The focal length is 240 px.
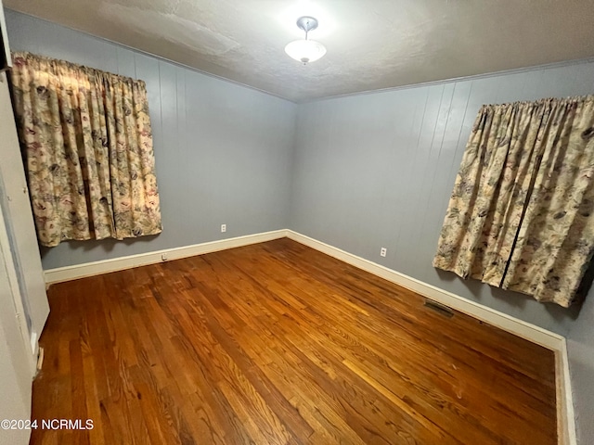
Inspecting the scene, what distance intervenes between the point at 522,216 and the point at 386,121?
66.0 inches

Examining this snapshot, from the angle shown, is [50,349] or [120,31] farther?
[120,31]

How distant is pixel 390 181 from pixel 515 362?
2.00 m

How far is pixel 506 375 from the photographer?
67.7 inches

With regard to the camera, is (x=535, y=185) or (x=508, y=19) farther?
(x=535, y=185)

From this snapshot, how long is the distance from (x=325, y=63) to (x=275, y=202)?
226 cm

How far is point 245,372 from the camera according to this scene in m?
1.58

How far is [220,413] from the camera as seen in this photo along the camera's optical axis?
1.32 m

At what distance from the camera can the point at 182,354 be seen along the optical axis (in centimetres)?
167

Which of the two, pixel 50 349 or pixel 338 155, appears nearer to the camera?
pixel 50 349

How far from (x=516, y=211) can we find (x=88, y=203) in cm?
400

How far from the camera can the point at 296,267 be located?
3189 millimetres

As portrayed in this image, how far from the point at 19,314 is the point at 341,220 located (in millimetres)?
3122

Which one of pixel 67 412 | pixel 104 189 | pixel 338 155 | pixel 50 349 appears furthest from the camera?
pixel 338 155

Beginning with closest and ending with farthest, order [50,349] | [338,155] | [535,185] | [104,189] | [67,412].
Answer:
[67,412], [50,349], [535,185], [104,189], [338,155]

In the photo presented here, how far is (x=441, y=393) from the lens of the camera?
154 cm

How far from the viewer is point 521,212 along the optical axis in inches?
78.9

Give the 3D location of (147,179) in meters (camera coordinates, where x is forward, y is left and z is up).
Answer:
(2.66, 1.67, 0.48)

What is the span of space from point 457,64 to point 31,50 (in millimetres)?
3543

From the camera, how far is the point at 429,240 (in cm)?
266

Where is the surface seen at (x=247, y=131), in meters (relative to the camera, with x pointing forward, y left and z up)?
(3.46, 0.72, 1.32)

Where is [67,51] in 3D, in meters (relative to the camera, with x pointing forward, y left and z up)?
(2.10, 2.02, 1.51)

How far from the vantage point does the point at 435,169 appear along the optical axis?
255cm
